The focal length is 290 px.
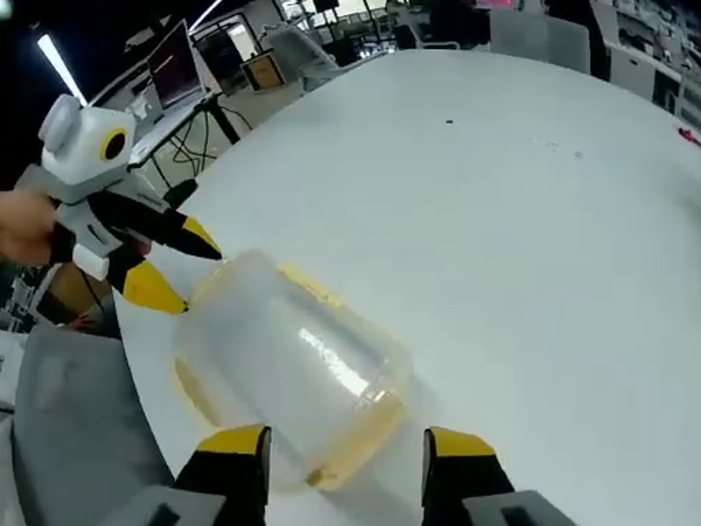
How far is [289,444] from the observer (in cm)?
18.7

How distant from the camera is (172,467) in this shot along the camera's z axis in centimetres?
19.2

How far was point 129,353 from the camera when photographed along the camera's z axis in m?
0.313

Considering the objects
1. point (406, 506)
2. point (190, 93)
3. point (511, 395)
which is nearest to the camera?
point (406, 506)

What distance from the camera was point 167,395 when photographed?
0.818 feet

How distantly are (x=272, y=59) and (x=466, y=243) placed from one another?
4801 millimetres

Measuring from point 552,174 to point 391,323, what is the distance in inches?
10.59

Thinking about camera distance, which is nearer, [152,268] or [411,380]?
[152,268]

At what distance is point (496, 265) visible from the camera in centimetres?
23.1

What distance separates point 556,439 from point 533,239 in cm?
17.6

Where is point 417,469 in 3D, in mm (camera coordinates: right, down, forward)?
(47, 138, 154)

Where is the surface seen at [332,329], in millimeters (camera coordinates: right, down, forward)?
(-15, 56, 235)

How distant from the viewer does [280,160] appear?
47.6 cm

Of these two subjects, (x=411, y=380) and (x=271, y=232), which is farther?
(x=271, y=232)

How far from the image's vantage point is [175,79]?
0.609 metres

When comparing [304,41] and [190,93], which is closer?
[190,93]

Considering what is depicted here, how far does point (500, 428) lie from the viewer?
0.504 feet

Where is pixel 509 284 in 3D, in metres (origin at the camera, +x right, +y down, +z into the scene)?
(0.134, 0.016, 0.217)

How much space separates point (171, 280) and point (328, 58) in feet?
4.498

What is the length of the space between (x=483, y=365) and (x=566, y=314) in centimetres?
8.5

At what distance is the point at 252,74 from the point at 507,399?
5193 millimetres

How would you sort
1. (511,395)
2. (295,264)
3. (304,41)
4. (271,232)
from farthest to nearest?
(304,41) > (271,232) > (295,264) > (511,395)

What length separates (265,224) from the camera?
0.368 meters
